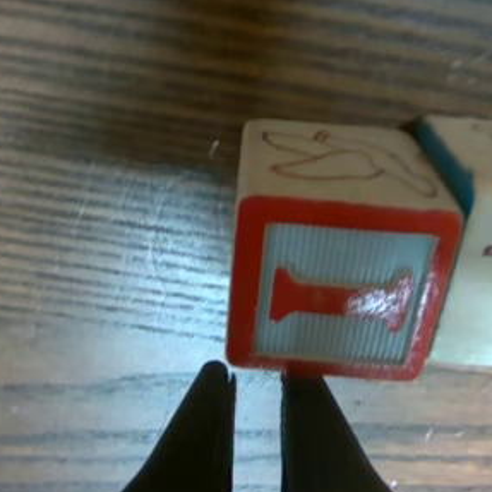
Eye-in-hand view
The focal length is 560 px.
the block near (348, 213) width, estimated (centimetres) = 3
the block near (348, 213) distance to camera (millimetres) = 72
